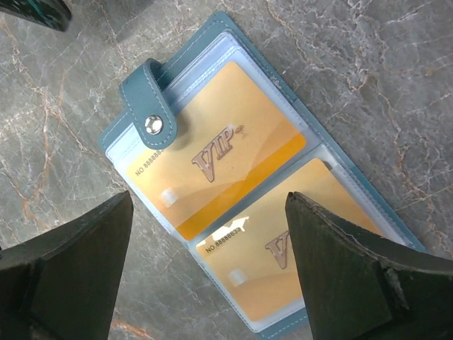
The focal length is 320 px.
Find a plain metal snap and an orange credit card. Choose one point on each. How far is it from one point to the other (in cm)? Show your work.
Plain metal snap: at (153, 120), depth ≈ 15.6 cm
Orange credit card: at (238, 139), depth ≈ 15.9 cm
Gap across the image ≈ 4.2 cm
Depth gap = 15.9 - 15.6 = 0.3 cm
Distance = √(gap across the image² + depth gap²) = √(4.2² + 0.3²) = 4.2 cm
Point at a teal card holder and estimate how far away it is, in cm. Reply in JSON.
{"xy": [151, 101], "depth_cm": 15.8}
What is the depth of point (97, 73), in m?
0.186
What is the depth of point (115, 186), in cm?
20.0
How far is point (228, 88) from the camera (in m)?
0.155
